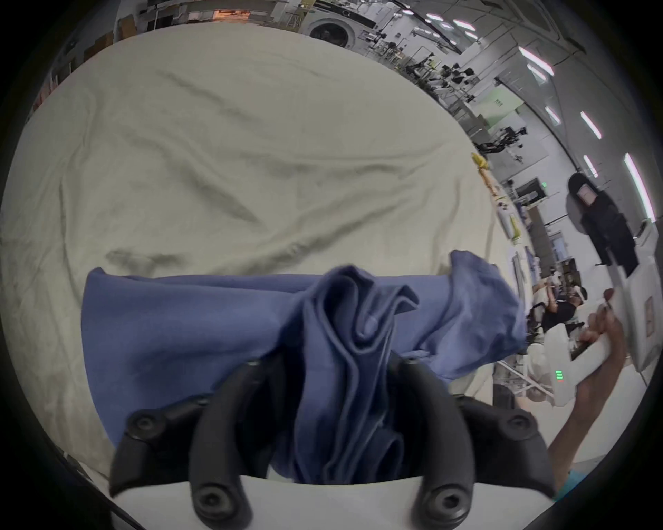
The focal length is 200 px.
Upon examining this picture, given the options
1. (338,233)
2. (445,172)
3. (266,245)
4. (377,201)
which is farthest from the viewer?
(445,172)

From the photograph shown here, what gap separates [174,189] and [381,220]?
18.6 centimetres

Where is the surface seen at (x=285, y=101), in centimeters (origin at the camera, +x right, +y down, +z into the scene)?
(-5.7, -19.9, 17.8)

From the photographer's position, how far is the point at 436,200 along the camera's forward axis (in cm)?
26.5

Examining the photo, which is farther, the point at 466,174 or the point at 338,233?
the point at 466,174

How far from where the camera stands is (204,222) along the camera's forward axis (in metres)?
0.113

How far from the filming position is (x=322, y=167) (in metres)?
0.172

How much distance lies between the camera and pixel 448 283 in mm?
146

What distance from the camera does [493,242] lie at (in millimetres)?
364

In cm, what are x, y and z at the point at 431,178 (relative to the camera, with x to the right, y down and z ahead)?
(16.6, -14.5, 27.9)

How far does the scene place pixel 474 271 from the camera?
186 mm

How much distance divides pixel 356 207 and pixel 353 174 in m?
0.040

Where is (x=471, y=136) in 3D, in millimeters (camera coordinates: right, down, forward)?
(3603, -3331, 3458)

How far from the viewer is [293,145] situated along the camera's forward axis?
0.536 feet

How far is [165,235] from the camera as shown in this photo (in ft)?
0.321

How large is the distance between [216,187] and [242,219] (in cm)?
3.5

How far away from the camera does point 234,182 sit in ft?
0.425

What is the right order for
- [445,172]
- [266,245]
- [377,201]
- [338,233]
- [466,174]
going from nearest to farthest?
[266,245] → [338,233] → [377,201] → [445,172] → [466,174]

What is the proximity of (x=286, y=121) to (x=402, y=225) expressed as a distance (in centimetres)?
17.2

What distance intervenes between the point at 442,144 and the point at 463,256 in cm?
41.1

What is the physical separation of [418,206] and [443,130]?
0.501 metres

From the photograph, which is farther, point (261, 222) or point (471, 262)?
point (471, 262)

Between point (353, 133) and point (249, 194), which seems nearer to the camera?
point (249, 194)
